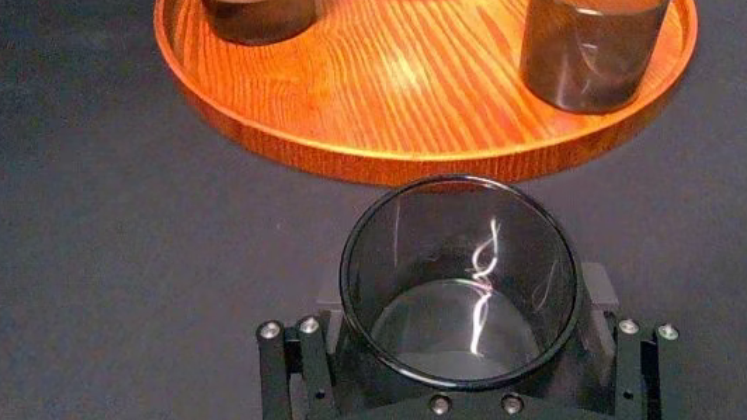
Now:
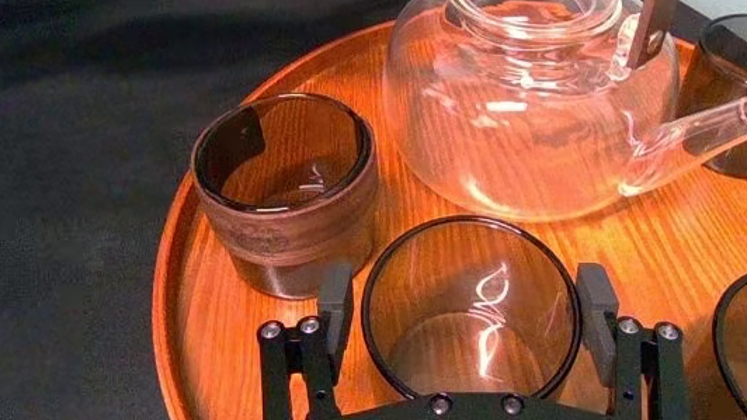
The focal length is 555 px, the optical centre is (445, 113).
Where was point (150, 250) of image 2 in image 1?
[142, 36]
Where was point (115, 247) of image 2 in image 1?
[112, 37]
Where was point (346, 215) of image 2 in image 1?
out of view
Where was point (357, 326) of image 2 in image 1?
[311, 51]
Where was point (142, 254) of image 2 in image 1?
[136, 39]
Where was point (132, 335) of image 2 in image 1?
[142, 76]
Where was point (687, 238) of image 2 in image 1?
out of view
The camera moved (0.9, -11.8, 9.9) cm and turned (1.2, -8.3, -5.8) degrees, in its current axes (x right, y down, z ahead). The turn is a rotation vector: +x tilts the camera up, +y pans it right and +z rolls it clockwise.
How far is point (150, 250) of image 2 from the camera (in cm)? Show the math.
Match in image 1: (142, 36)
Lens distortion: small
Corrected for the turn = (142, 36) rotated by (-1.2, 8.3, 5.8) degrees = (248, 28)
Parallax in y = 28 − 250 = -222 px
Pixels from centre = 28 − 113 = -85 px
Depth = (focal length × move down − pixels from centre × move ahead) ÷ parallax = (555 × (-11.8) − (-85) × 9.9) ÷ (-222) = (-6549 − (-841.5)) ÷ (-222) = -5707.5 ÷ (-222) = 25.7 cm
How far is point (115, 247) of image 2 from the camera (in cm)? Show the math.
Match in image 1: (112, 37)
Lens distortion: small
Corrected for the turn = (112, 37) rotated by (-1.2, 8.3, 5.8) degrees = (222, 27)
Parallax in y = 27 − 247 = -220 px
Pixels from centre = 27 − 113 = -86 px
Depth = (focal length × move down − pixels from centre × move ahead) ÷ parallax = (555 × (-11.8) − (-86) × 9.9) ÷ (-220) = (-6549 − (-851.4)) ÷ (-220) = -5697.6 ÷ (-220) = 25.9 cm
